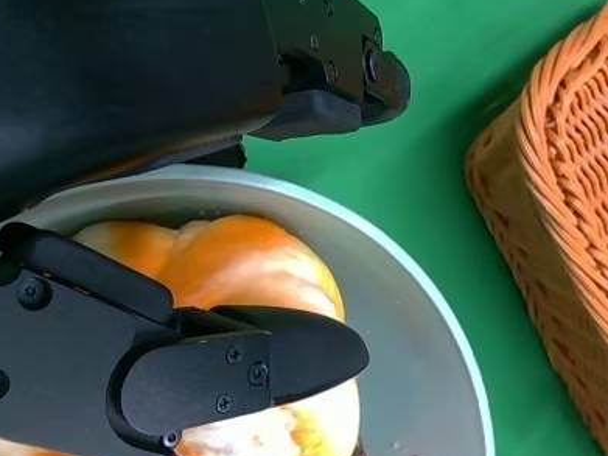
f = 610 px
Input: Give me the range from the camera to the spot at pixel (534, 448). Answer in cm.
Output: Roughly 31.9 centimeters.
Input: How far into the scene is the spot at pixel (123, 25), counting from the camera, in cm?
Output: I'd say 8.1 centimeters.
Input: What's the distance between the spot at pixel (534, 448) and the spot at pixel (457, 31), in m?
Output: 0.218 meters or so.
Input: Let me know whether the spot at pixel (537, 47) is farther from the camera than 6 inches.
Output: yes
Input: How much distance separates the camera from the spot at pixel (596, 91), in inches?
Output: Maybe 12.5 inches.
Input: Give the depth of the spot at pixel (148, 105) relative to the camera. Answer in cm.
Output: About 8.3 centimeters from the camera.
